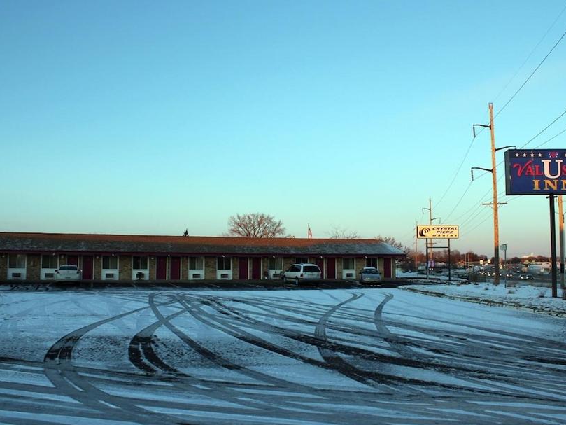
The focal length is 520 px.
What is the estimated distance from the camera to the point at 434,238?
59.5 metres

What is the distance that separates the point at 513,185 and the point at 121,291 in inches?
815

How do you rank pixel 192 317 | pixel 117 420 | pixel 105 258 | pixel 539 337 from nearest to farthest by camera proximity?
pixel 117 420 < pixel 539 337 < pixel 192 317 < pixel 105 258

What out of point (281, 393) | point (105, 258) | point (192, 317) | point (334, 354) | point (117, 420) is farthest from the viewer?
point (105, 258)

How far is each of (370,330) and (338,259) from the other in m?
37.2

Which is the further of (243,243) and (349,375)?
(243,243)

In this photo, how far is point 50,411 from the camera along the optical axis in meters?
6.38

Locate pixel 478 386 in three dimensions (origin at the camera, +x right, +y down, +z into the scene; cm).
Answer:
(295, 262, 782)

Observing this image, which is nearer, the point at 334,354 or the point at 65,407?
the point at 65,407

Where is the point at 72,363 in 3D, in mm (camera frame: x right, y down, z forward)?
(-3713, 2667, 9303)

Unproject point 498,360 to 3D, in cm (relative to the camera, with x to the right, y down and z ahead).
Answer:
(408, 281, 984)

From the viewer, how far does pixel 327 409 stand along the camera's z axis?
259 inches

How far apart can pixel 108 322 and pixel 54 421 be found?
904 centimetres

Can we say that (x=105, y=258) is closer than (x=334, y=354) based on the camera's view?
No

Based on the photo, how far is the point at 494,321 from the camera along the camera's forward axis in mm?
15613

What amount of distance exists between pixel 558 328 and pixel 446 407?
30.7ft

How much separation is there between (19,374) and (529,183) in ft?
71.8

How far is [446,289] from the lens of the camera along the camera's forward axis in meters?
29.9

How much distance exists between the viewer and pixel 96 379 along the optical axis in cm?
812

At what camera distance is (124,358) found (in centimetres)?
975

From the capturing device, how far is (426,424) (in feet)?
19.6

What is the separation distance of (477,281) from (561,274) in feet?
54.0

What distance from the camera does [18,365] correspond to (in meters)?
9.07
